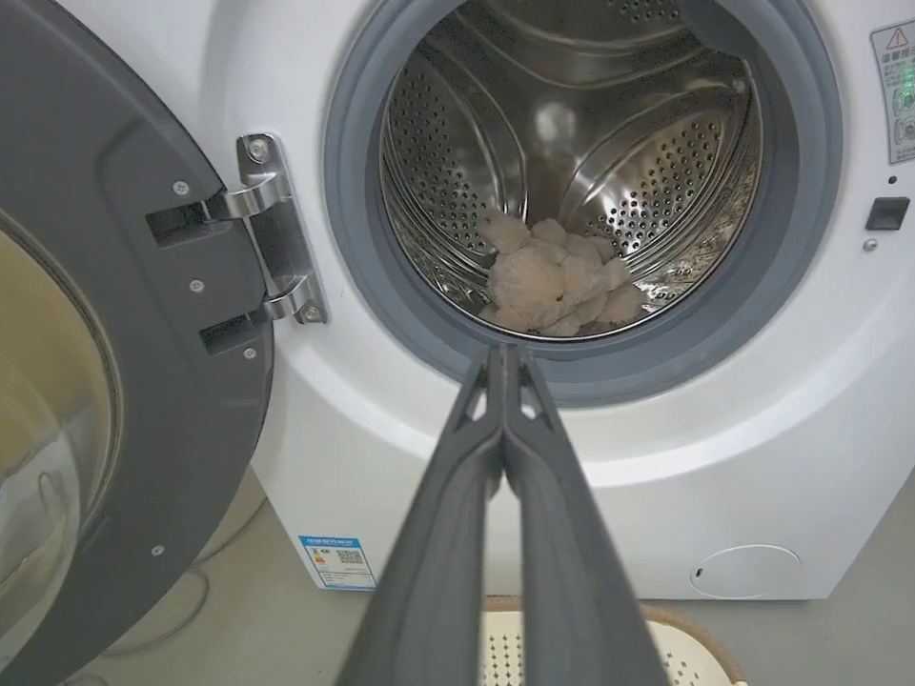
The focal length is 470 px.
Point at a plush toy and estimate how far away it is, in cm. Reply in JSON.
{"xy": [561, 287], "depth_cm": 56.6}
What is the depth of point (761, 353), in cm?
36.9
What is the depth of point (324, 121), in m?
0.296
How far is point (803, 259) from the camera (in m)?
0.321
